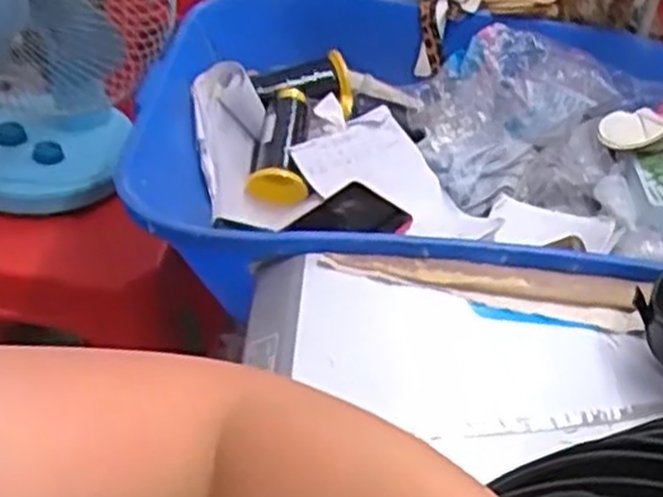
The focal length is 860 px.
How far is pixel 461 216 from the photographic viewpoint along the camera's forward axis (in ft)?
3.13

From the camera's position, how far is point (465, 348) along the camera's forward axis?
1.998 ft

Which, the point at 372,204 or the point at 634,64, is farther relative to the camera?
the point at 634,64

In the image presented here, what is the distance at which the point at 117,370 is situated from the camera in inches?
12.41

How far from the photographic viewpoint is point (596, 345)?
24.79 inches

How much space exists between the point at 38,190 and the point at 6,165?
1.78 inches

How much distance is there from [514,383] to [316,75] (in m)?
0.57

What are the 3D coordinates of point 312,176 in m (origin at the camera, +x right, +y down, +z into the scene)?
(-0.017, -0.080, 0.959)

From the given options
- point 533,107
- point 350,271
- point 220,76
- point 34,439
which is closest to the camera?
point 34,439

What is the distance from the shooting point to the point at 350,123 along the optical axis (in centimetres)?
98.9

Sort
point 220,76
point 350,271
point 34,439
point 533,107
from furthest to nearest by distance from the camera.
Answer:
1. point 533,107
2. point 220,76
3. point 350,271
4. point 34,439

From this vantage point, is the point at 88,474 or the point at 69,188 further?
the point at 69,188

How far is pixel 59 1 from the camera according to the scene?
89.4 centimetres

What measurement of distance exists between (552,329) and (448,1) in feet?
1.86

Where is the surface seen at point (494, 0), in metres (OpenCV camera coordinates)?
(0.208, -0.314, 1.068)

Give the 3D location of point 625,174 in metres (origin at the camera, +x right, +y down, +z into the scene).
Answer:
(0.331, -0.083, 0.928)

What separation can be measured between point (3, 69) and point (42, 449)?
31.10 inches

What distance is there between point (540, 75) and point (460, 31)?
0.12 m

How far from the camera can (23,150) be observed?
1.10m

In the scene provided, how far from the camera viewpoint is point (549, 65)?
1.02 metres

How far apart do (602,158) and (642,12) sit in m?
0.26

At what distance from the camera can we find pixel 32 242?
42.67 inches

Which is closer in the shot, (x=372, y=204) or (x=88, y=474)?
(x=88, y=474)
